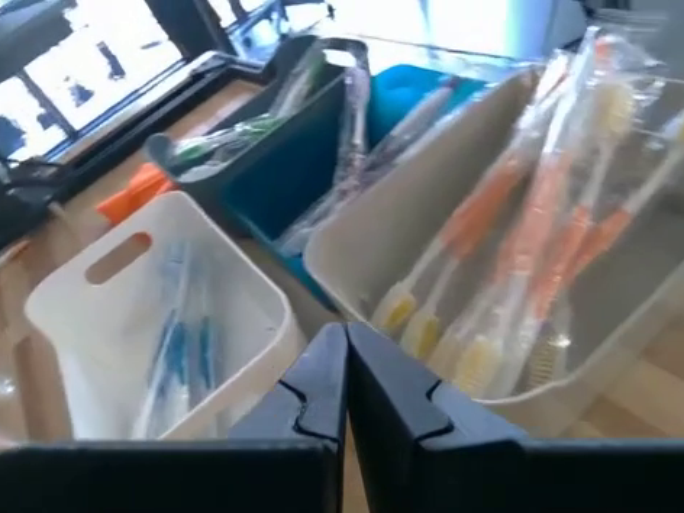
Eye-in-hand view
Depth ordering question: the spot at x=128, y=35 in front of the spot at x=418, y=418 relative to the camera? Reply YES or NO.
NO

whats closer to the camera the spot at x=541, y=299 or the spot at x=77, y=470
the spot at x=77, y=470

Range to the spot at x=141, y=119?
67 cm

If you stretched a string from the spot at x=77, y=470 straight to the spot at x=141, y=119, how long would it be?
73 cm

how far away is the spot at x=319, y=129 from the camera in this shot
38 cm

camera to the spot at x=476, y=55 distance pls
217 cm

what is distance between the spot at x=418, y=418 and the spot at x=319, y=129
34 cm

